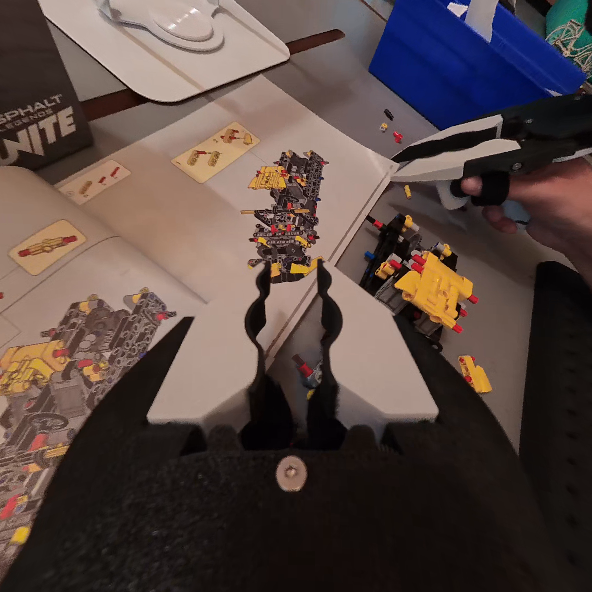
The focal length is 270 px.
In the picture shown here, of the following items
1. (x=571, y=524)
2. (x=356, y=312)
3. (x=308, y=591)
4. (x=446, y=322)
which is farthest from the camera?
(x=571, y=524)

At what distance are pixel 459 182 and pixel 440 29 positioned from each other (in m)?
0.233

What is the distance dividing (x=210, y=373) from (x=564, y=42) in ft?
4.365

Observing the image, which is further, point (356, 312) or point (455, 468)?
point (356, 312)

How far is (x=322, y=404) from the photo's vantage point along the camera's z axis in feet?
0.593

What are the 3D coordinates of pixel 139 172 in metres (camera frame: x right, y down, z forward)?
(-0.122, -0.097, 0.207)

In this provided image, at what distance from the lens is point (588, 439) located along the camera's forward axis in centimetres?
22.9

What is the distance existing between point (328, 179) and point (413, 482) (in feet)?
0.896

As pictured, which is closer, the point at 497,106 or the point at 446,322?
the point at 446,322

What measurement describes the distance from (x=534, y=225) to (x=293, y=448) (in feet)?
1.044

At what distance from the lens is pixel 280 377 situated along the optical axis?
0.188 meters

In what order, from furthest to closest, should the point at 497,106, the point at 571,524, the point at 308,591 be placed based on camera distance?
1. the point at 497,106
2. the point at 571,524
3. the point at 308,591

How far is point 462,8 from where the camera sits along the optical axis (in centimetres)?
36.7

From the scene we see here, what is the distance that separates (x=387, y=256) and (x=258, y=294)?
0.160m

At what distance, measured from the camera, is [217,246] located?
0.205 meters

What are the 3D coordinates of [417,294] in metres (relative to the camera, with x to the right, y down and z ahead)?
(0.076, -0.001, 0.168)

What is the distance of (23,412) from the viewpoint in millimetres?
133

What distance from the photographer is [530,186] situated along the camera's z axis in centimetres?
23.2

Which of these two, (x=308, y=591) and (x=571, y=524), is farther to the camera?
(x=571, y=524)

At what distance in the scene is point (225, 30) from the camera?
312 millimetres

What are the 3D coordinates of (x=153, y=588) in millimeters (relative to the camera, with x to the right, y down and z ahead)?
(-20, 41, 39)

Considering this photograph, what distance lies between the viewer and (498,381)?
252mm

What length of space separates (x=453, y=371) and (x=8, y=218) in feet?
0.719
